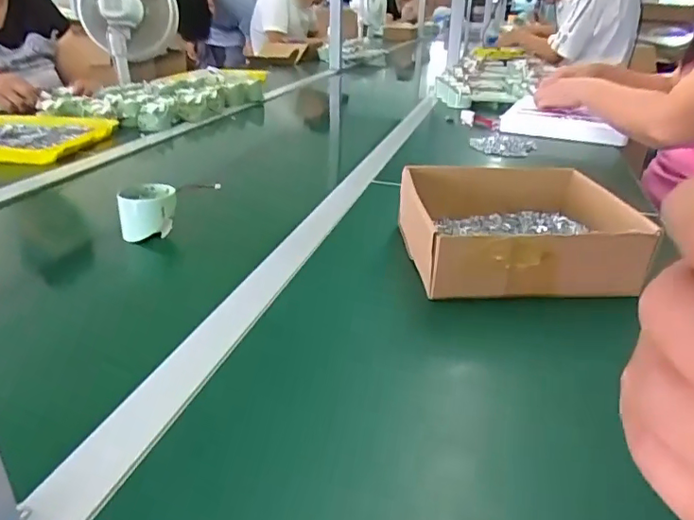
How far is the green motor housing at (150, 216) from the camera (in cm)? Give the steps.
Endpoints: (117, 205), (176, 205)
Physical size: about 7.0 cm
Size in pixels = 176 - 117 = 59 px
Focal length: about 550 px
Depth = focal length * physical size / size in pixels = 550 * 7.0 / 59 = 65.3 cm
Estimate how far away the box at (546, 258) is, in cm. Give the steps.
Endpoints: (398, 228), (661, 228)
Physical size: about 27.7 cm
Size in pixels = 661 - 398 = 263 px
Depth = focal length * physical size / size in pixels = 550 * 27.7 / 263 = 57.9 cm
